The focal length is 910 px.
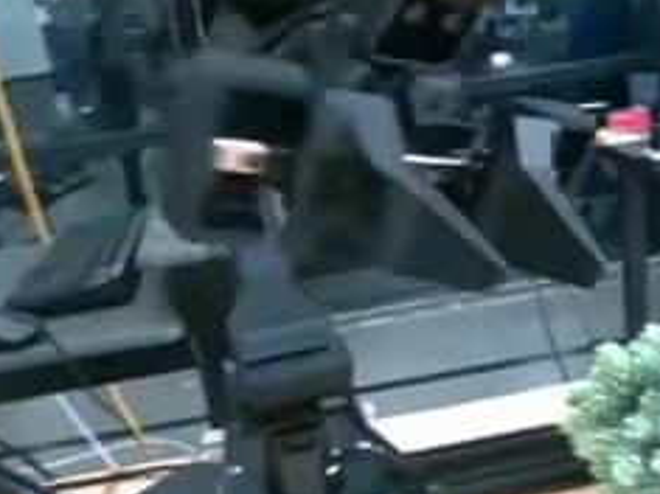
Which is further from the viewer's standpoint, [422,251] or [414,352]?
[414,352]

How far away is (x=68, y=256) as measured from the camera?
4.089 ft

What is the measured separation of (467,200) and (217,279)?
623 mm

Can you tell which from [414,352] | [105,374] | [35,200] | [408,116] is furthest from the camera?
[35,200]

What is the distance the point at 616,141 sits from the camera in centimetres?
255.2

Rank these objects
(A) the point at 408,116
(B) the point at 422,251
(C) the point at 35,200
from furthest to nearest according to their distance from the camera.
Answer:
(C) the point at 35,200 > (A) the point at 408,116 > (B) the point at 422,251

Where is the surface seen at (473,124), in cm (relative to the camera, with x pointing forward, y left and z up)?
(32.4, -5.1, 4.2)

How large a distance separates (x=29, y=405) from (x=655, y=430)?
72.8 centimetres

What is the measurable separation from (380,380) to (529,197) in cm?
278.6

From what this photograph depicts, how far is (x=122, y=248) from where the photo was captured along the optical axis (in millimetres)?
1228

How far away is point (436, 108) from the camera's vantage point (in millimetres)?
320

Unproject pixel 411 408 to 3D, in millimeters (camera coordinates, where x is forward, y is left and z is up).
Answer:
(2826, -260, -510)

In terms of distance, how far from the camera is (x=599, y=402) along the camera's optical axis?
21.45 inches

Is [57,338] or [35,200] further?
[35,200]

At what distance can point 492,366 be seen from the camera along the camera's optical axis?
3050 mm

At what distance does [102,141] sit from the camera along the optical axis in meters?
3.63

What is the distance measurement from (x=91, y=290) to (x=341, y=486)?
524 mm

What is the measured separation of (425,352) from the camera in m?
3.25

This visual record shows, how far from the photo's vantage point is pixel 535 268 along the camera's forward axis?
0.31 meters

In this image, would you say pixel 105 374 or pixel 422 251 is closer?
pixel 422 251

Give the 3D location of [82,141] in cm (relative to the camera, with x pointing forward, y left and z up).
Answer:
(362.0, 94.2, 39.5)

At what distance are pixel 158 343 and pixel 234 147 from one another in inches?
28.11
